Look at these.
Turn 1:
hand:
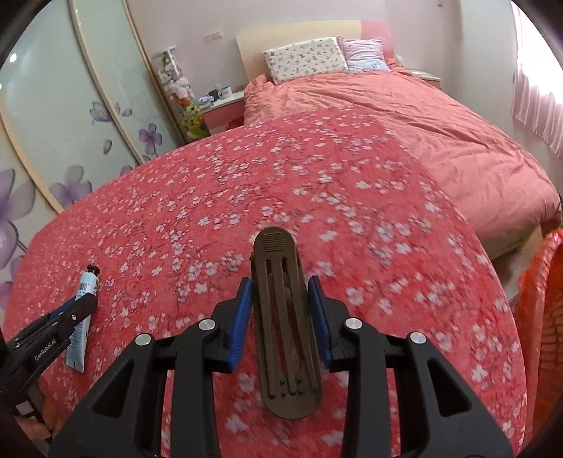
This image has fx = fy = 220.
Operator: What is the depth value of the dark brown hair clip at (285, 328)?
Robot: 4.0 inches
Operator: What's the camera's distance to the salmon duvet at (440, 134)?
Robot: 24.6 inches
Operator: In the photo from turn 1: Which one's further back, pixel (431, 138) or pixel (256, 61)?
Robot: Pixel (256, 61)
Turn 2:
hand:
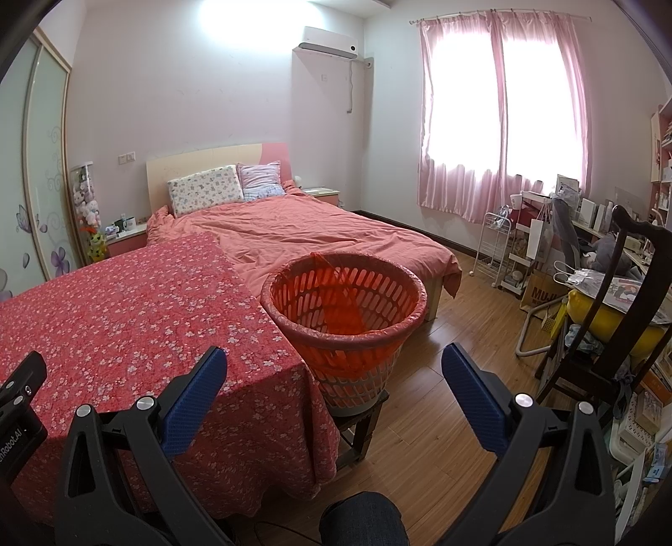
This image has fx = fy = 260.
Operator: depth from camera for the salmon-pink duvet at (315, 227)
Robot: 57.1 inches
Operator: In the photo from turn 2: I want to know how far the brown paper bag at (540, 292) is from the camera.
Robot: 52.2 inches
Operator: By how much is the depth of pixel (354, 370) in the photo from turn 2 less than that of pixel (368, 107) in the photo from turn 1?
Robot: 21.1 inches
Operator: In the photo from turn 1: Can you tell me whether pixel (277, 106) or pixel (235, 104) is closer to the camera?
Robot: Pixel (277, 106)
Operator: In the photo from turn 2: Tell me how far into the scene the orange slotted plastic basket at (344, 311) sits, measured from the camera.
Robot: 21.8 inches
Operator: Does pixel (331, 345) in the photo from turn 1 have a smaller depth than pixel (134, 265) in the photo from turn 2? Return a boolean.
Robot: True
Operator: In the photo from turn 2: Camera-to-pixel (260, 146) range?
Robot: 87.0 inches
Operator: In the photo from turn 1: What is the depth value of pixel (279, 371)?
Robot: 3.5 inches
